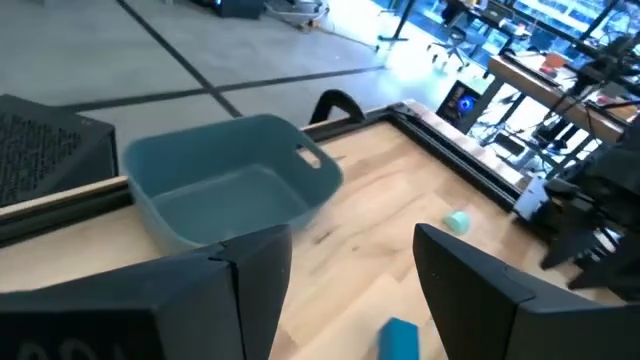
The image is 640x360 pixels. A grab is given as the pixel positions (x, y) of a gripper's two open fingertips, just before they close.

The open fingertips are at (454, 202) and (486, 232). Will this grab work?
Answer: No

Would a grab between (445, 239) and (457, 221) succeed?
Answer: No

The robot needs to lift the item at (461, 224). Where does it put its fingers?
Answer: [[441, 207], [473, 240]]

